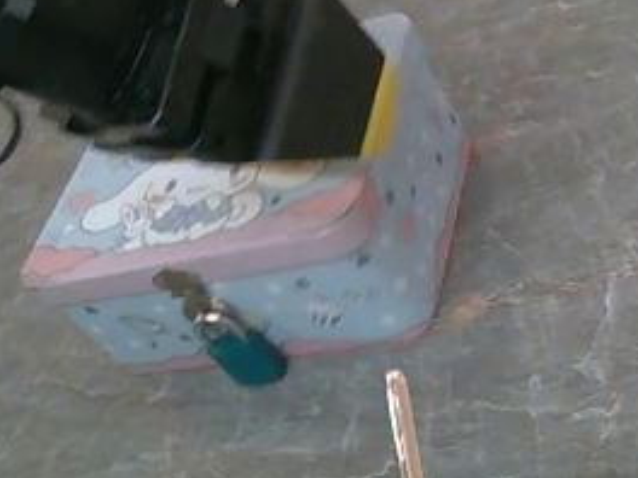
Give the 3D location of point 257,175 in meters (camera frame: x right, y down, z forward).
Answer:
(-0.024, -0.025, 0.390)

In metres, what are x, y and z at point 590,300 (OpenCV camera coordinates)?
(0.105, 0.024, 0.355)

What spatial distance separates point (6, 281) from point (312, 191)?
0.997 feet

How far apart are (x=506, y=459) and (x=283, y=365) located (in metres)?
0.122

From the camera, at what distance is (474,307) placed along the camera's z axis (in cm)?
38.5

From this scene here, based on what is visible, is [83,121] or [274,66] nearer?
[274,66]

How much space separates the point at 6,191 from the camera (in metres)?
0.683

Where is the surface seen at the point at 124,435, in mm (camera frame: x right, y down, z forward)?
(-88, 91, 447)

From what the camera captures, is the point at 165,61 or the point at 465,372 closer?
the point at 165,61

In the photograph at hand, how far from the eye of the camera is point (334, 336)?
39.9cm

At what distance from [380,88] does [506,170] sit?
13.7cm

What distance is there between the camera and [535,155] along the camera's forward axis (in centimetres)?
42.8

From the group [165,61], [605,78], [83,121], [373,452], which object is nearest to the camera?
[165,61]

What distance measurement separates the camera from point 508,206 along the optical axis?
0.415 m

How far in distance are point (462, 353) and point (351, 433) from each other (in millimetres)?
55

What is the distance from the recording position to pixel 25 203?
2.155 ft

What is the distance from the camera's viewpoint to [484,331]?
1.226ft

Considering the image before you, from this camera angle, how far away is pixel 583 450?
0.315 m

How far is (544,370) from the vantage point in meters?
0.346

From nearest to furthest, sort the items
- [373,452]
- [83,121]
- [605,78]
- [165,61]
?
[165,61] < [83,121] < [373,452] < [605,78]

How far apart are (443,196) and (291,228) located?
8.4 centimetres

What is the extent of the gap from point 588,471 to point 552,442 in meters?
0.019

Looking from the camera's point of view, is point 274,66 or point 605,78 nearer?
point 274,66
